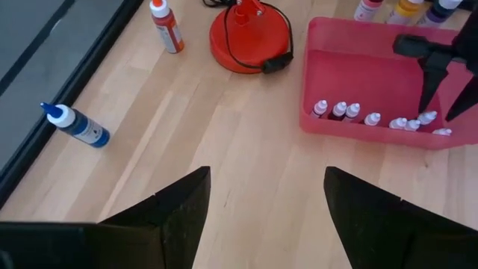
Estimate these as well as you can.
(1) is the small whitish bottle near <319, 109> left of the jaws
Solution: no
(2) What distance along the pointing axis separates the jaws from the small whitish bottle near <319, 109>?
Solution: 26.8 cm
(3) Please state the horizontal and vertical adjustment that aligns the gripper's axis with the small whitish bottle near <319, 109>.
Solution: 10.9 cm right, 3.2 cm down
